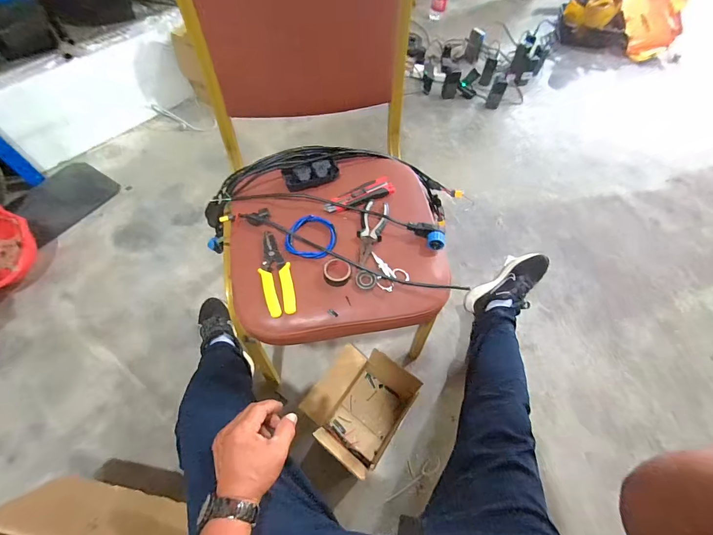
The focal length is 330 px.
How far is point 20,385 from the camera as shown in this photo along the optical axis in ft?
2.818

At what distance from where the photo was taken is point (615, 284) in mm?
1075

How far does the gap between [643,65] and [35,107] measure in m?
2.589

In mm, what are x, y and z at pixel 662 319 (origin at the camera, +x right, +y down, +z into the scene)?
(921, 158, 1000)

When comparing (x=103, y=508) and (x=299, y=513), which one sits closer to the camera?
(x=299, y=513)

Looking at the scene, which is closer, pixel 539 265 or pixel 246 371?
pixel 246 371

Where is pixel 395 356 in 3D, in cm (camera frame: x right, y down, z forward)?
(11.1, 25.4, 95.4)

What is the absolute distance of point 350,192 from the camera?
0.648 meters

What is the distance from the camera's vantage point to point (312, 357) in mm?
946

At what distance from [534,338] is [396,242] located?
638 millimetres

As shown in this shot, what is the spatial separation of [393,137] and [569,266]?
76.4cm

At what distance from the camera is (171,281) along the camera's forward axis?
104.0 cm

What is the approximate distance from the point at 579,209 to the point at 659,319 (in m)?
0.429

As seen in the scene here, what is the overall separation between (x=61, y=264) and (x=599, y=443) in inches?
64.03

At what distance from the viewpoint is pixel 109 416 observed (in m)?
0.846

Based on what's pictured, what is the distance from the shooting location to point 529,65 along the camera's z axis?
1.524m

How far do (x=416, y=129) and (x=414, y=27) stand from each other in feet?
2.390

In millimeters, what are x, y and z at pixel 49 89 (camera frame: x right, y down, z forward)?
(-1006, -583, 1087)

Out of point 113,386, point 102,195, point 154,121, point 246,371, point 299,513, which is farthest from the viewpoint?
point 154,121

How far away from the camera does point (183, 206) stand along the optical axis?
114.1cm

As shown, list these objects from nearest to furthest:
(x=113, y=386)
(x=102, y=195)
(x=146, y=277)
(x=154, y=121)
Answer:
(x=113, y=386) → (x=146, y=277) → (x=102, y=195) → (x=154, y=121)

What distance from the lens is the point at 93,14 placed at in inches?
44.08
